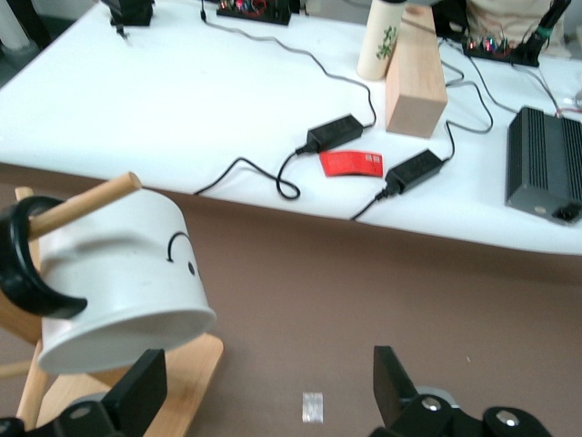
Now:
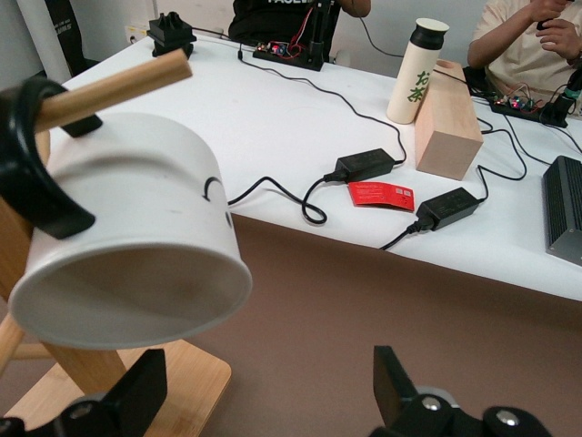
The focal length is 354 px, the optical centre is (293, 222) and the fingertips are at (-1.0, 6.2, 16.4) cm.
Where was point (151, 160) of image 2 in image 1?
[121, 239]
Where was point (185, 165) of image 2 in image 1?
[149, 235]
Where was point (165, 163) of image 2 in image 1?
[133, 239]
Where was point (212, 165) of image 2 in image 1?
[174, 221]
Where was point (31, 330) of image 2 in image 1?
[55, 371]
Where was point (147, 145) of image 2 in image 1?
[117, 225]
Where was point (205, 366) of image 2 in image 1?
[201, 344]
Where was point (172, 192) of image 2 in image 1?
[142, 266]
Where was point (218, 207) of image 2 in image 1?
[181, 265]
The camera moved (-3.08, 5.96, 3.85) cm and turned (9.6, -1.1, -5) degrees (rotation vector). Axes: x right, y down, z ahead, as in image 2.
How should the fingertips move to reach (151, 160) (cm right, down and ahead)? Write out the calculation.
In image 1: (121, 239)
Lens distortion: small
With the camera's turn undone = (121, 239) rotated by (-9.6, 1.1, 5) degrees = (123, 284)
Shift in y = 284 - 160 = 124 px
Pixels from centre = 284 - 222 = 62 px
Depth = (focal length * move down - pixels from centre * move ahead) / shift = (354 * 5.96 - 62 * 3.85) / 124 = (2109.84 - 238.7) / 124 = 1871.14 / 124 = 15.1 cm
Right of the camera = (x - centre x) * depth / focal length = (151 - 293) * 15.1 / 354 = -6.1 cm
Down from the camera = (y - centre y) * depth / focal length = (160 - 222) * 15.1 / 354 = -2.6 cm
Offset = (right, down, depth) - fingertips = (-6.1, -2.6, 15.1) - (-1.0, 6.2, 16.4) = (-5.1, -8.8, -1.3) cm
Would the fingertips close on that exact spot? no
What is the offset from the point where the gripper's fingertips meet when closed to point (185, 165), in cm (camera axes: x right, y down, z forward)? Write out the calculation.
In image 1: (149, 235)
Lens distortion: small
With the camera's turn undone = (149, 235) rotated by (-9.6, 1.1, 5) degrees = (151, 282)
Shift in y = 282 - 165 = 117 px
Pixels from centre = 282 - 222 = 60 px
Depth = (focal length * move down - pixels from centre * move ahead) / shift = (354 * 5.96 - 60 * 3.85) / 117 = (2109.84 - 231) / 117 = 1878.84 / 117 = 16.1 cm
Right of the camera = (x - centre x) * depth / focal length = (185 - 293) * 16.1 / 354 = -4.9 cm
Down from the camera = (y - centre y) * depth / focal length = (165 - 222) * 16.1 / 354 = -2.6 cm
Offset = (right, down, depth) - fingertips = (-4.9, -2.6, 16.1) - (-1.0, 6.2, 16.4) = (-3.9, -8.8, -0.3) cm
Would the fingertips close on that exact spot? no
